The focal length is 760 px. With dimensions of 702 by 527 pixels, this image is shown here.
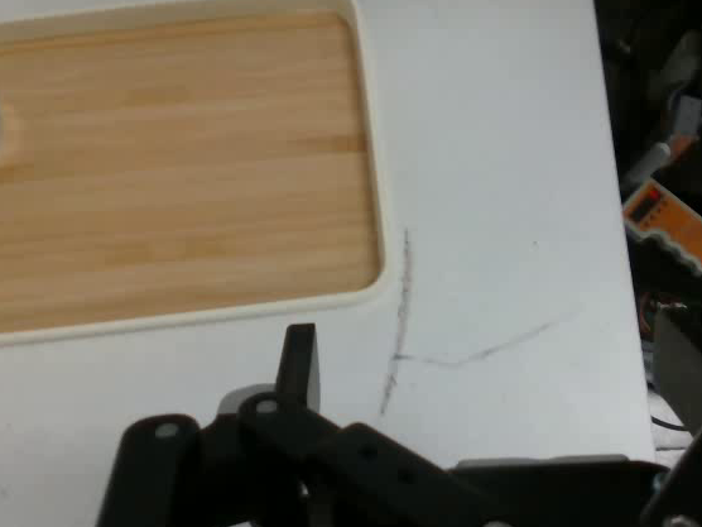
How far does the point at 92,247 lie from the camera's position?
0.430m

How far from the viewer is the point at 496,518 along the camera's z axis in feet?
0.317

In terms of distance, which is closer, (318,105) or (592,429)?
(592,429)

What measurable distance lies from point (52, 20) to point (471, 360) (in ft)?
1.028

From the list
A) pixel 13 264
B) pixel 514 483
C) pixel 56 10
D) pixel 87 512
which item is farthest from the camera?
pixel 56 10

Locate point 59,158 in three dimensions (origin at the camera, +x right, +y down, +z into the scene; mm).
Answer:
(-167, -60, 443)

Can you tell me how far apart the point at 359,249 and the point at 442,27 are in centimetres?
14.9

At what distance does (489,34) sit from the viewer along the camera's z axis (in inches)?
18.11

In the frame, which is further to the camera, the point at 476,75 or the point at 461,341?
the point at 476,75

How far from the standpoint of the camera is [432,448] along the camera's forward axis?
15.79 inches

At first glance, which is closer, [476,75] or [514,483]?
[514,483]

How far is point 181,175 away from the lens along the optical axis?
439 mm

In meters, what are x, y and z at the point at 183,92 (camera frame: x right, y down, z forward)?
(-0.099, -0.101, 0.451)

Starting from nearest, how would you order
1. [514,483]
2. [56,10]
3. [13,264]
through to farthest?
[514,483], [13,264], [56,10]

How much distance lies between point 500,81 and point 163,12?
0.205m

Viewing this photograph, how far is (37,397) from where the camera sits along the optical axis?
0.407 meters

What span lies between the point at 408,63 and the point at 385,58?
1.4 cm

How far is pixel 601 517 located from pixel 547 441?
1.008 ft

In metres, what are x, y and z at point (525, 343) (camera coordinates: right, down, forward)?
(0.095, 0.043, 0.414)

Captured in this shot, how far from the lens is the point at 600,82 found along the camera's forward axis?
0.450m

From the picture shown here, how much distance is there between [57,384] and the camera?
16.08 inches

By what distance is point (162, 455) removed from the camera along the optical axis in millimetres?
124

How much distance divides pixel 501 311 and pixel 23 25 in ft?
1.068
